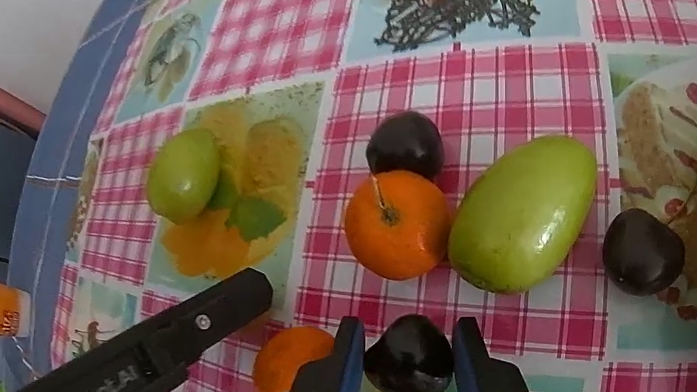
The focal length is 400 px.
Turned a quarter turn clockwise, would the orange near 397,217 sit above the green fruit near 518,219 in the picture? yes
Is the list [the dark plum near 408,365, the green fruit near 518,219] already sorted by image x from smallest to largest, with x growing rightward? yes
